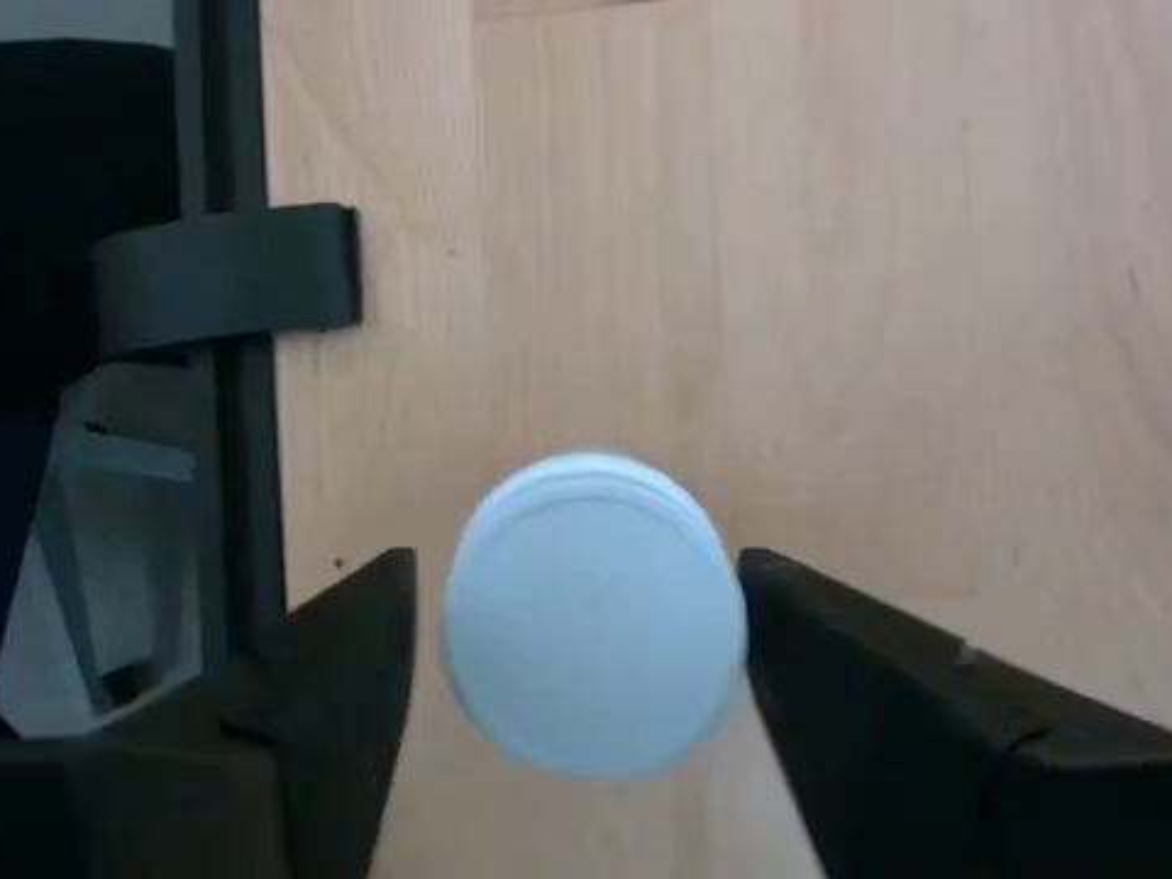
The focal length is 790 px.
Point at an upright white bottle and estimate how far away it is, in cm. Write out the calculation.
Location: (592, 614)
Edge pixels: (445, 616), (743, 616)
Size in the image = 743 - 445 = 298 px
Physical size: about 3.3 cm
Depth = focal length * physical size / size in the image = 790 * 3.3 / 298 = 8.7 cm
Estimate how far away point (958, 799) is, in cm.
6.2
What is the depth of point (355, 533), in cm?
18.1
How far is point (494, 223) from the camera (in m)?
0.171
